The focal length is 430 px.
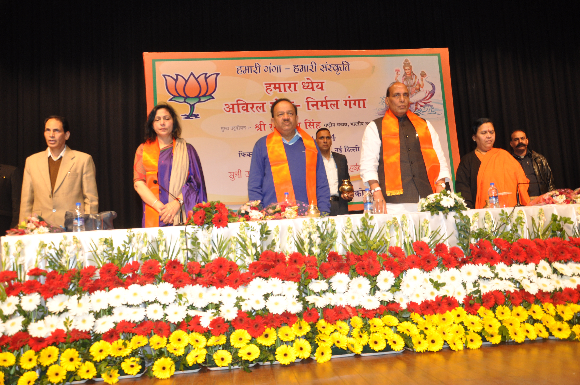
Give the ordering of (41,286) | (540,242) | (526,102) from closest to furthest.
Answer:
(41,286) < (540,242) < (526,102)

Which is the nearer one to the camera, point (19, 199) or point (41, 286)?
point (41, 286)

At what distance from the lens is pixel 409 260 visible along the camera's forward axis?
2119mm

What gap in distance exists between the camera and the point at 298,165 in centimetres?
313

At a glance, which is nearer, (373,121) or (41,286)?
(41,286)

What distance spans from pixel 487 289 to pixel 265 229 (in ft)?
3.76

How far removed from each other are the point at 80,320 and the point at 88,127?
131 inches

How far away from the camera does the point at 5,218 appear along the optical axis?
3633 millimetres

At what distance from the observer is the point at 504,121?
17.6 ft

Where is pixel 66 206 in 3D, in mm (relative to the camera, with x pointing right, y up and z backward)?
(-1617, -100, -3113)

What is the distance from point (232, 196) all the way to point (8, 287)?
2.70 meters

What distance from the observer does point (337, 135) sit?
4.74 metres

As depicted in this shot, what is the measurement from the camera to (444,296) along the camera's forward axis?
2119 millimetres

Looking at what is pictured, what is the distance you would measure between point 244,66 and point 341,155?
4.98 ft

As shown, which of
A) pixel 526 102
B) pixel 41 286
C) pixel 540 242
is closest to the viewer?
pixel 41 286

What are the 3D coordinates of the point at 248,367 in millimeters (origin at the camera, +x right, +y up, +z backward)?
(-187, -790, -1946)

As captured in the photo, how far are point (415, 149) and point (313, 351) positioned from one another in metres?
1.71

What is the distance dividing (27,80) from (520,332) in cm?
505

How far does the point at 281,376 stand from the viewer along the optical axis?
6.01ft

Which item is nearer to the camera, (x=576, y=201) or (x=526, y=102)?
(x=576, y=201)

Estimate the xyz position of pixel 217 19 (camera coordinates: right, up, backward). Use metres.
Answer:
(-0.83, 1.98, -4.93)

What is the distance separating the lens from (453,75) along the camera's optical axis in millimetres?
5379

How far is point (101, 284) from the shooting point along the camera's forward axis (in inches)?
75.9
